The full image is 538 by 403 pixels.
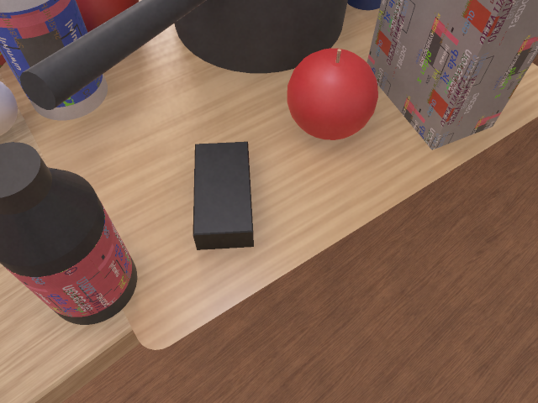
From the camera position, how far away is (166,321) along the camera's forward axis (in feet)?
0.947

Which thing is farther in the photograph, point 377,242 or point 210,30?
point 377,242

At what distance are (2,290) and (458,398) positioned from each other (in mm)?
815

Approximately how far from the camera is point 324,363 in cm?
88.0

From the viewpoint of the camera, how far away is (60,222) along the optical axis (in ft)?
0.700

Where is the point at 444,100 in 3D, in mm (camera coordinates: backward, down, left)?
(-329, -72, -125)

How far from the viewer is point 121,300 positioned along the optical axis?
285 mm

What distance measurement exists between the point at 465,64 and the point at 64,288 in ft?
0.899

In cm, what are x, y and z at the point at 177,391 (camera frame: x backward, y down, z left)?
(-85.1, 35.0, 16.8)

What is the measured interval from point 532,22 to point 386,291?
74.4cm

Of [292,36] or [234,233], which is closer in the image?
[234,233]

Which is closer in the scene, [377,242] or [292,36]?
[292,36]

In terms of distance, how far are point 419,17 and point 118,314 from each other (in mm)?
284

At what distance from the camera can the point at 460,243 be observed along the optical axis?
102.3 centimetres

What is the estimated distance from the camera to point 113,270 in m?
0.261

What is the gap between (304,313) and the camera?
933 mm

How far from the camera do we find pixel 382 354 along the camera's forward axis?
0.890 meters
